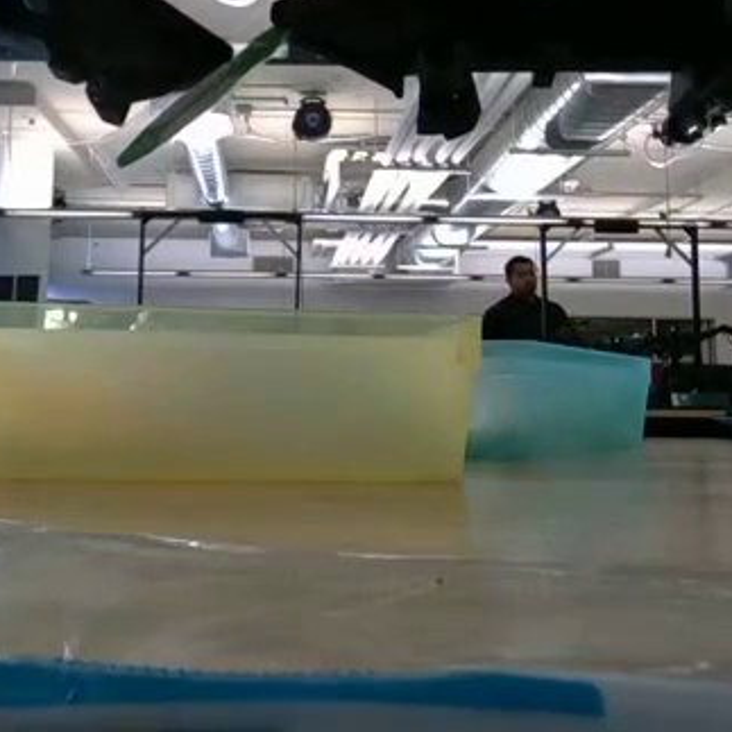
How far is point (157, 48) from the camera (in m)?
0.388
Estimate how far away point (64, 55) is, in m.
0.423
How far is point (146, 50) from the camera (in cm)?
38.6
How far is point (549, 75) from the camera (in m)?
0.378
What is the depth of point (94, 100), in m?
0.469
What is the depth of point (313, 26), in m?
0.383
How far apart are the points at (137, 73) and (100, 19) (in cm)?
5.4
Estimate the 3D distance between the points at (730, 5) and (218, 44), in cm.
25.4
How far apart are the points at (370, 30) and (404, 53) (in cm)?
4.2
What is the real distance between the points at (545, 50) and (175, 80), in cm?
19.9
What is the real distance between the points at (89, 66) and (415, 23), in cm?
19.4
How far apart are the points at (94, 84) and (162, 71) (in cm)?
5.2
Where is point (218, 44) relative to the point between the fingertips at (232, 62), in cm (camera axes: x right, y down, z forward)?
-0.7, -0.4, -1.6
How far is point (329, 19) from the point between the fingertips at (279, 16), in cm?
3.5
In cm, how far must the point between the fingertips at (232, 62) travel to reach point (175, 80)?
3.7
